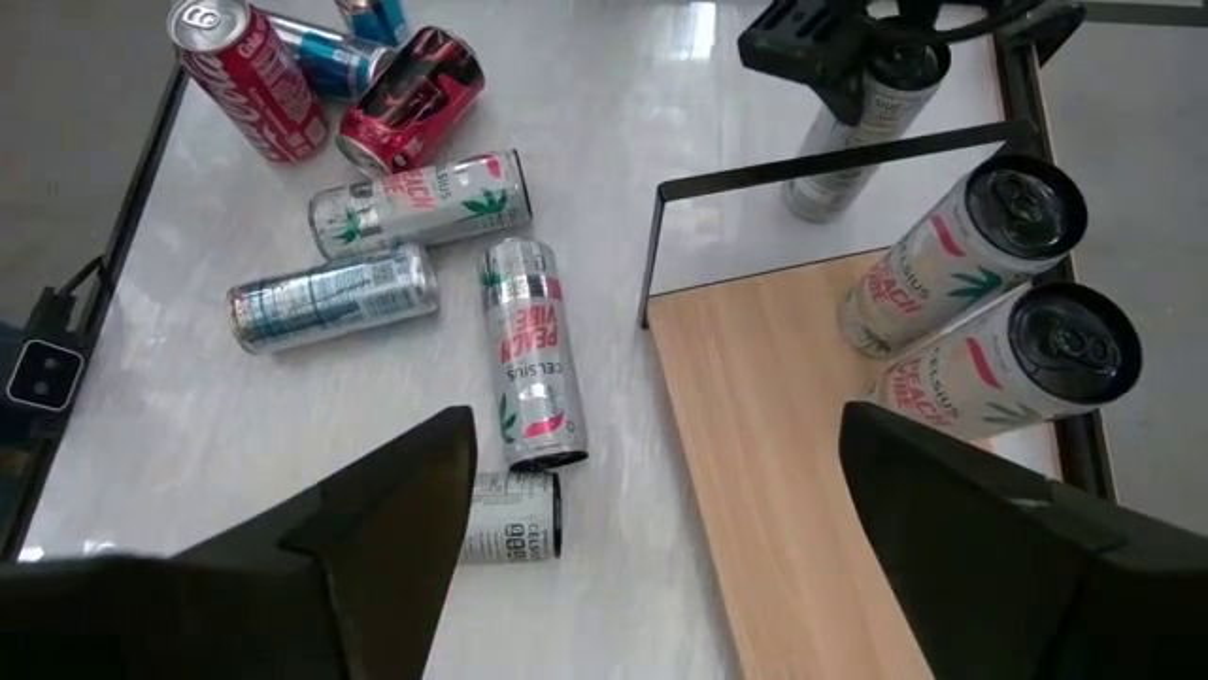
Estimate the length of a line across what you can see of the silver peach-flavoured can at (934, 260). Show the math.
True size ≈ 15.0 cm
Edges: (841, 313), (1073, 183)
Size in the image = √((1073 - 841)² + (313 - 183)²) = 266 px
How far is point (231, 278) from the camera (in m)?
0.483
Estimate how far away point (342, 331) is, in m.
0.441
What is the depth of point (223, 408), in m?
0.450
